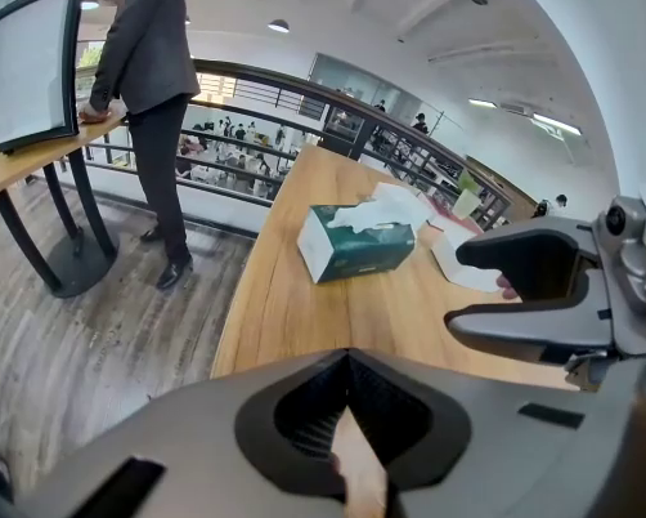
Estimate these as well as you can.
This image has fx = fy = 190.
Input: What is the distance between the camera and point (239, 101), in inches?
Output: 157.2
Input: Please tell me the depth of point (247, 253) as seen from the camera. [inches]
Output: 49.1
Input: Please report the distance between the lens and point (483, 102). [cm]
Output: 347.4
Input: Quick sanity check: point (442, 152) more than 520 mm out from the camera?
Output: yes
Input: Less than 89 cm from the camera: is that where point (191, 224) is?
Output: no
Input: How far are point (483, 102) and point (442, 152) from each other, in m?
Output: 5.971
